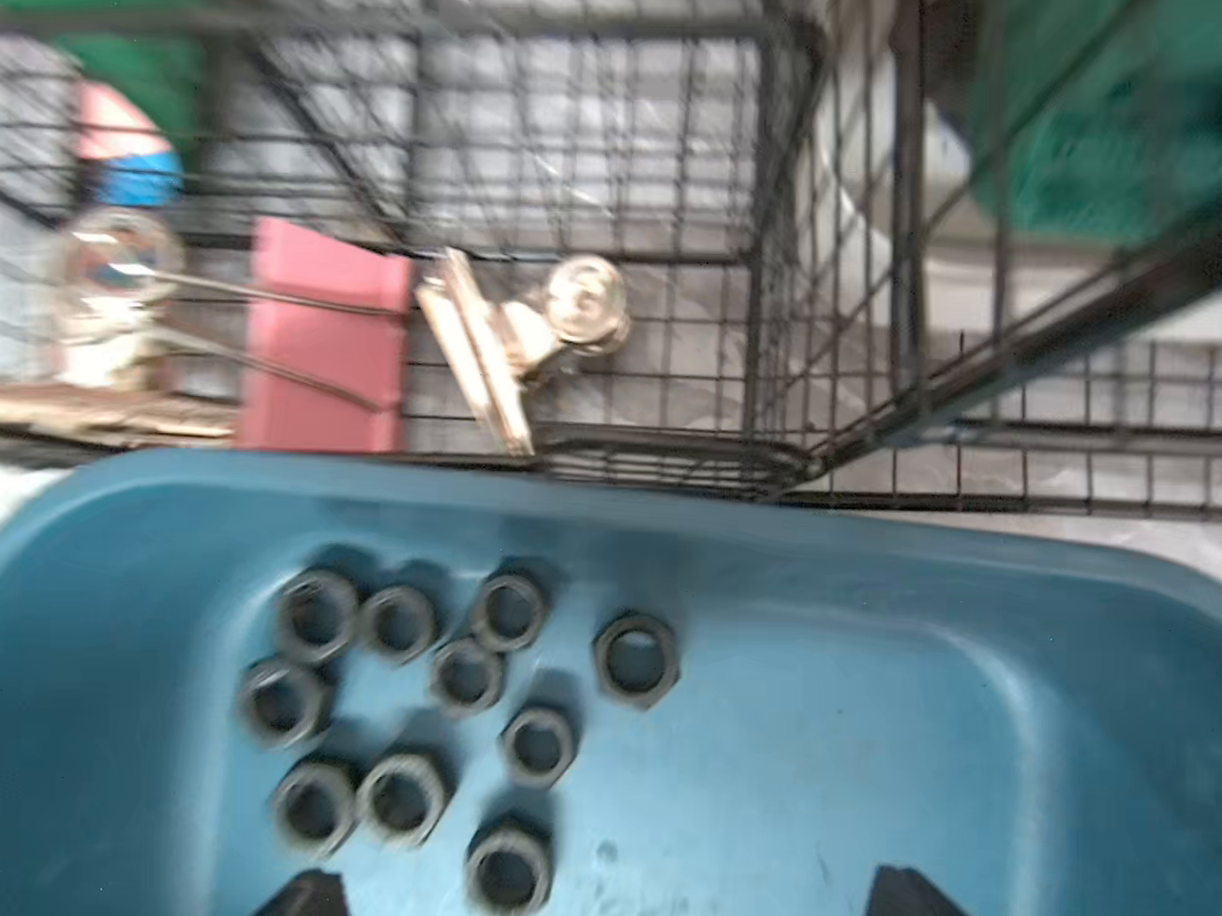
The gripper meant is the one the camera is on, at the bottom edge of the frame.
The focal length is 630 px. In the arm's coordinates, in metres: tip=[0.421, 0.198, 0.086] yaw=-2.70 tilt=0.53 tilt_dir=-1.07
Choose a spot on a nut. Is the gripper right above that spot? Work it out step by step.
Nut: pixel (401, 796)
Where the gripper would land: (628, 767)
Offset right in the picture ≈ -0.059 m
Offset up in the picture ≈ -0.005 m
Picture right, in the arm's axes = (cos(yaw), sin(yaw)) = (cos(-2.70), sin(-2.70)) = (-0.904, -0.427)
Picture up, in the arm's axes = (-sin(yaw), cos(yaw)) = (0.427, -0.904)
Move = offset right × picture right + offset up × picture up = -0.059 × (-0.904, -0.427) + (-0.005) × (0.427, -0.904) = (0.051, 0.030) m
Target = tip + move = (0.421, 0.198) + (0.051, 0.030) = (0.472, 0.228) m
Distance to move = √(0.051² + 0.030²) = 0.059 m
Lined up (within 0.02 m)? 0.059 ≥ 0.02, so no
